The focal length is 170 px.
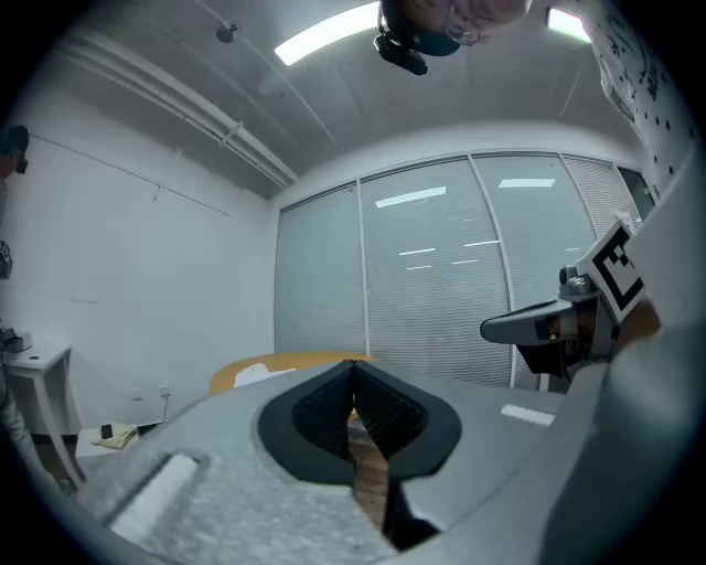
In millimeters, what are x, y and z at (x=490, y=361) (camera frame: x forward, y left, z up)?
(910, -984, -570)

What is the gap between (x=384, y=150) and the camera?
1504 millimetres

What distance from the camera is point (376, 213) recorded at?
1.447 m

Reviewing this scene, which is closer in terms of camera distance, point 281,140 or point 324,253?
point 324,253

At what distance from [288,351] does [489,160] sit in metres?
2.723

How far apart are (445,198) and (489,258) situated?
612 mm

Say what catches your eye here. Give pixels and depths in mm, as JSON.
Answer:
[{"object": "table", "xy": [292, 365], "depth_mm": 971}, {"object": "book", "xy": [253, 374], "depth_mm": 655}]

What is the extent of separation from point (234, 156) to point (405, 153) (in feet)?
6.968

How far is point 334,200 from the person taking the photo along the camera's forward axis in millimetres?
1676

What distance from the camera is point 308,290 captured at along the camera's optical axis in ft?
5.335

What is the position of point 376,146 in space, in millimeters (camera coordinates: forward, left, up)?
(1555, -284, 1511)

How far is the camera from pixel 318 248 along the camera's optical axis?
1.657m

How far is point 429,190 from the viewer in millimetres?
1273

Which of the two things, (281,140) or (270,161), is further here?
(281,140)

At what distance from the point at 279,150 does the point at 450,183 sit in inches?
90.69

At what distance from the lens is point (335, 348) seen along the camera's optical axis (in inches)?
55.76

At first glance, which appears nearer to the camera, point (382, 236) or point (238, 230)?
point (382, 236)

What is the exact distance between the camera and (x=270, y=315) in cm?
175.6
